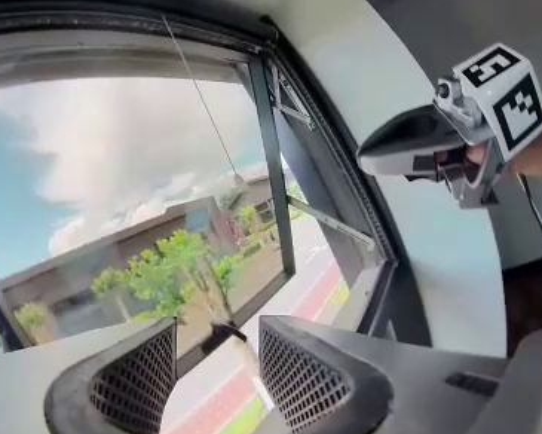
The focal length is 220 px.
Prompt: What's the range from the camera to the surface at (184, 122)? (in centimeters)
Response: 46.9

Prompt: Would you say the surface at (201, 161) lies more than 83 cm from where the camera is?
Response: no

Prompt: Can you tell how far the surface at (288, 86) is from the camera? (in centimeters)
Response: 62.6

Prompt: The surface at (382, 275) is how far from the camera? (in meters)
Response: 0.589

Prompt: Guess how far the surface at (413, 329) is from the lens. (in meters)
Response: 0.700

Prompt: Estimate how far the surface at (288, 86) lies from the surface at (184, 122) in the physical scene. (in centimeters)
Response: 34.6

